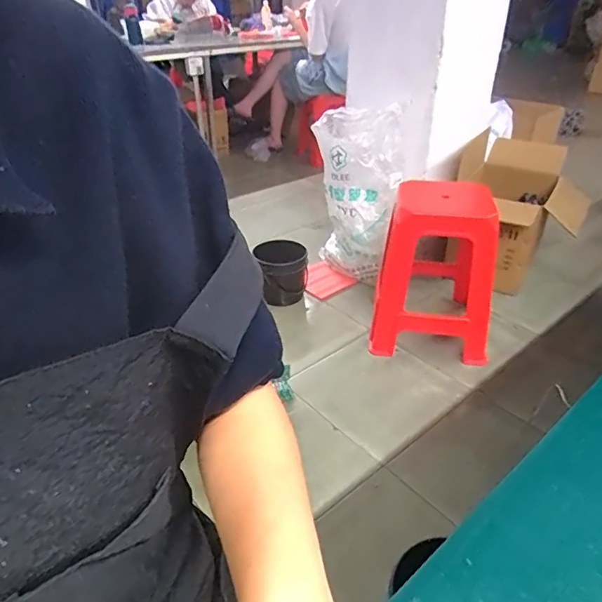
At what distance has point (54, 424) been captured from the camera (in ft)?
0.620

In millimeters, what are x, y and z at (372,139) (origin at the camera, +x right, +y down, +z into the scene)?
(232, -522, 1557)

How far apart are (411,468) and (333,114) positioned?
45.79 inches

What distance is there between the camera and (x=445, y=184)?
144.8 cm

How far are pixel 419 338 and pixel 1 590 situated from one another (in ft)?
4.755

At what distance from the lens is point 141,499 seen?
249mm

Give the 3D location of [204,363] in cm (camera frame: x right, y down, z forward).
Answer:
(-4.6, 3.0, 23.1)

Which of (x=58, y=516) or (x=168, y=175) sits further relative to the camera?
(x=168, y=175)

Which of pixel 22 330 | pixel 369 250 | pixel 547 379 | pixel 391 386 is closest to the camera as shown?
pixel 22 330

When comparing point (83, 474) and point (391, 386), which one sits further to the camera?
point (391, 386)

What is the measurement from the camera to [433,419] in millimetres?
1307

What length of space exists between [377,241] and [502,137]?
3.043ft

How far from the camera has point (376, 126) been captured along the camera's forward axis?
154.0 centimetres

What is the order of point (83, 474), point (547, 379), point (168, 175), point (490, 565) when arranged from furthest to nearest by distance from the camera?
point (547, 379)
point (490, 565)
point (168, 175)
point (83, 474)

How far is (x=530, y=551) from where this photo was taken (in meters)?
0.277

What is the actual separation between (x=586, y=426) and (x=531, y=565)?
130 millimetres

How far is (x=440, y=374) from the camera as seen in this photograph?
1.445 m

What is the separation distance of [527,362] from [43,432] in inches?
55.32

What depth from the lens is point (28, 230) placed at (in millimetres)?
182

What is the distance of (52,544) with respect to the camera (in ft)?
0.678

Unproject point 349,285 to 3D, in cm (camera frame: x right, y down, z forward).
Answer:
(18.4, -6.0, 184.4)

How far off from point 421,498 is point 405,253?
660 millimetres

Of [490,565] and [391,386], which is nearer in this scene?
[490,565]
